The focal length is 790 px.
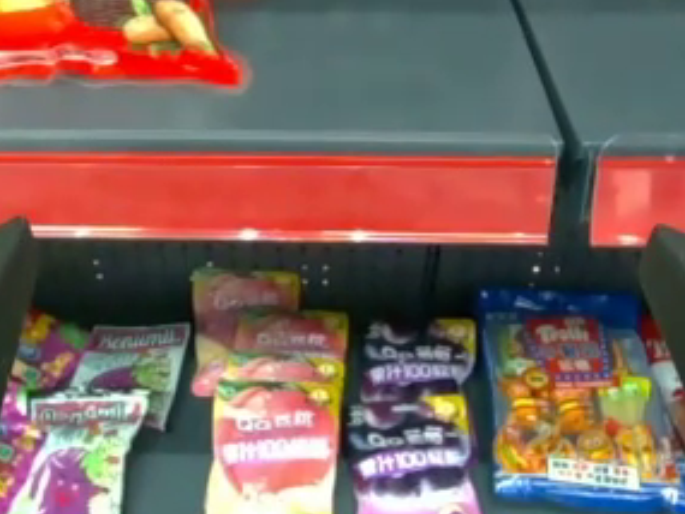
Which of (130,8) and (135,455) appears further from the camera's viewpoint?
(135,455)

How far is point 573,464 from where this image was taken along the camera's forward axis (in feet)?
2.262

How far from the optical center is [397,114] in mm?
386

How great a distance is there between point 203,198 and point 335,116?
0.074 m

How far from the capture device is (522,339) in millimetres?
780

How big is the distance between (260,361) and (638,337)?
1.217 ft

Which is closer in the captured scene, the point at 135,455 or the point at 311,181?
the point at 311,181

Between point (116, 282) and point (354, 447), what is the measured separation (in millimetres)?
324

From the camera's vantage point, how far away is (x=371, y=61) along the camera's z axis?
1.409 ft

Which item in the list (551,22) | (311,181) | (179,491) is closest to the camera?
(311,181)

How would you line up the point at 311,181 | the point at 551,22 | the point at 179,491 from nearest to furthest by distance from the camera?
the point at 311,181 < the point at 551,22 < the point at 179,491

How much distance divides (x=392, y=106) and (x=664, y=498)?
1.545 ft

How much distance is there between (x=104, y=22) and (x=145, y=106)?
5.3 cm

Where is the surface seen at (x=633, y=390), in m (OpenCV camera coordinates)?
(0.267, 0.125, 0.749)

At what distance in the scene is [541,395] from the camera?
2.414 ft

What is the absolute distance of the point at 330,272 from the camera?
83.6 cm

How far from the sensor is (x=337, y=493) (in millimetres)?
686

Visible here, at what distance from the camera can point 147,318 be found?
0.865 meters

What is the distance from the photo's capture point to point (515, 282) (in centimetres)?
84.1

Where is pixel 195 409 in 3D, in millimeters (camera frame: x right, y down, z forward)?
(-143, 149, 756)

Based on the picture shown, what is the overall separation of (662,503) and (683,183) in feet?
1.345

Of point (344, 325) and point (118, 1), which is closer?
point (118, 1)

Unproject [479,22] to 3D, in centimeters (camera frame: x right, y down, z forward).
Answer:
(7.8, -13.4, 46.9)
